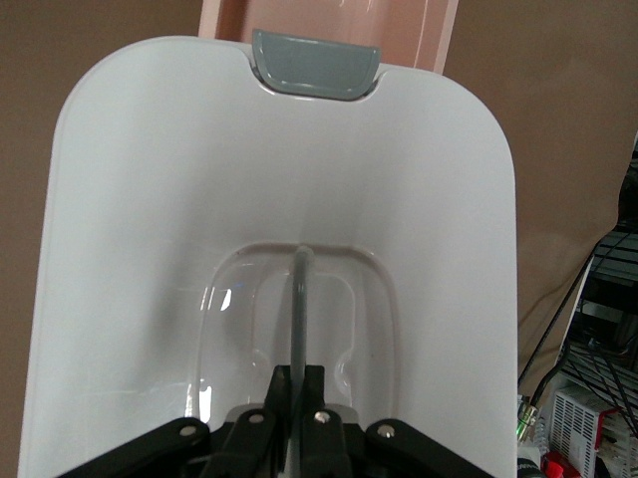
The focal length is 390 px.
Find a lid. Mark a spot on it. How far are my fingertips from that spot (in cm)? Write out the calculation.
Where the fingertips would meet: pixel (297, 389), depth: about 16.4 cm
Lid: pixel (150, 198), depth: about 17.3 cm
Forward = object depth - fingertip depth = 17.3 - 16.4 = 0.9 cm
Right of the fingertips: about -6.7 cm
Down from the fingertips: about -8.2 cm
Total distance = sqrt(forward^2 + right^2 + down^2) = sqrt(0.9^2 + (-6.7)^2 + (-8.2)^2) = 10.6 cm
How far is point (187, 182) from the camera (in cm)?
17.8
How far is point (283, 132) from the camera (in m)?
0.18
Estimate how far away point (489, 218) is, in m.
0.19
